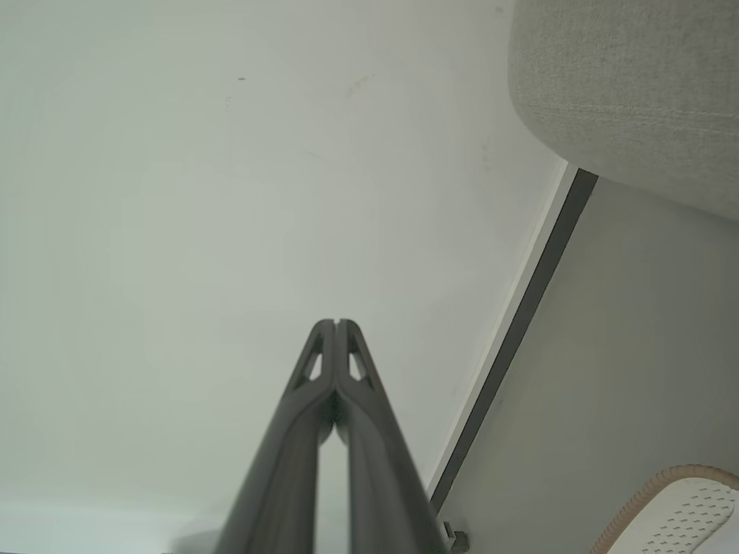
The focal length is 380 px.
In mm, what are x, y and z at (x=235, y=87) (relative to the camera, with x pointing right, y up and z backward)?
(-194, 272, -541)

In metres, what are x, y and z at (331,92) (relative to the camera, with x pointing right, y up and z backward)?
(-0.058, 0.269, -0.564)

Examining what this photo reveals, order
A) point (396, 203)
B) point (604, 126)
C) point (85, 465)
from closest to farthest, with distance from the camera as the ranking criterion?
point (604, 126)
point (396, 203)
point (85, 465)

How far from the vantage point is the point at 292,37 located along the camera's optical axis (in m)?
0.53

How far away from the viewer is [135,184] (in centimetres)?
57.3

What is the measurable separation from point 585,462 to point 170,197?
80.0 cm

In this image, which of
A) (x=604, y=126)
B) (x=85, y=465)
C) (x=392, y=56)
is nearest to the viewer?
(x=604, y=126)

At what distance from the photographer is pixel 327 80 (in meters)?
0.56

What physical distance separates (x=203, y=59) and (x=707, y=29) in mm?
550

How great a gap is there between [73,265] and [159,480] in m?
0.58

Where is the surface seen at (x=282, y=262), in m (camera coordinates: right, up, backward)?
(-0.156, 0.026, -0.661)

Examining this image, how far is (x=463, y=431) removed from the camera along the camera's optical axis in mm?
894

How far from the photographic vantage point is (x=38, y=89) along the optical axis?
1.647ft

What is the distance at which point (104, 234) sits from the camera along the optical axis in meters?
0.60

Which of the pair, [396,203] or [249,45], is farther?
[396,203]

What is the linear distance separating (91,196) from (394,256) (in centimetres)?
51.1

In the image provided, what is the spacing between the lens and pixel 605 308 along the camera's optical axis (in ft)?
2.05

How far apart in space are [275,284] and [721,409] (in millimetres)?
646

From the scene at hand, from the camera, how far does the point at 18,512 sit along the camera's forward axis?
2.720 feet

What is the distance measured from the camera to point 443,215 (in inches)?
26.40

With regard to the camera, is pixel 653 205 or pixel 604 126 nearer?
pixel 604 126

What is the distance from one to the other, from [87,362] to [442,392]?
750 mm

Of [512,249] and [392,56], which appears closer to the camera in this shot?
[392,56]
